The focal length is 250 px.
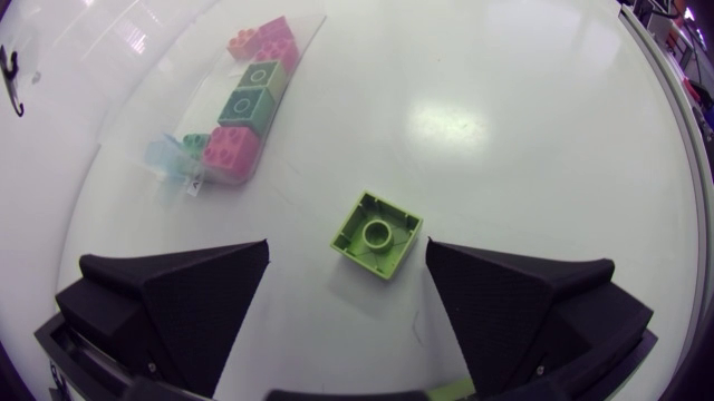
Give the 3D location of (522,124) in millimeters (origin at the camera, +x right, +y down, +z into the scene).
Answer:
(119, -39, 138)

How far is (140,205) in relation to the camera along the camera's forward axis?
19.6 cm

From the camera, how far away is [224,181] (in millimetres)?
170

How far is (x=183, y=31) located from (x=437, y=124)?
23.03 inches

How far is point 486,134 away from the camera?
0.466ft

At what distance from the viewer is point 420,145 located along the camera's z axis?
0.150 m

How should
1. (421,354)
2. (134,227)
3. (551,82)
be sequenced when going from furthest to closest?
(134,227)
(551,82)
(421,354)

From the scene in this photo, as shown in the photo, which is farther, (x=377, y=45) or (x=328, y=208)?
(x=377, y=45)

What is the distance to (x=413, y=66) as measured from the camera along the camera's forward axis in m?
0.181

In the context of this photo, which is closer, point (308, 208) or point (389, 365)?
point (389, 365)

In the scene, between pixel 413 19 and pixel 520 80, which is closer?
pixel 520 80

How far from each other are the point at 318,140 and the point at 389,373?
0.149 metres

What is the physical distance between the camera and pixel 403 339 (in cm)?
10.6

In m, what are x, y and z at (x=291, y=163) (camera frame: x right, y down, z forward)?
(-0.037, -0.012, 0.167)

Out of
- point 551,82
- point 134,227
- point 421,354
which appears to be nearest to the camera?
point 421,354

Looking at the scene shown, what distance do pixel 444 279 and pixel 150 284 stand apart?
9.6cm

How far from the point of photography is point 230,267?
7.3 centimetres

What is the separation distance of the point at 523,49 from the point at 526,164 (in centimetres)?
12.9

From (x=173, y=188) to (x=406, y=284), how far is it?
0.204 meters

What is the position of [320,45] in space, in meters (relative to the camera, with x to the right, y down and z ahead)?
(-0.025, -0.134, 0.222)

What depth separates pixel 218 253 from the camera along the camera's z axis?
7.0cm

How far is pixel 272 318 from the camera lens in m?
0.125

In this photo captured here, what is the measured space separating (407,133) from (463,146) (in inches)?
1.44
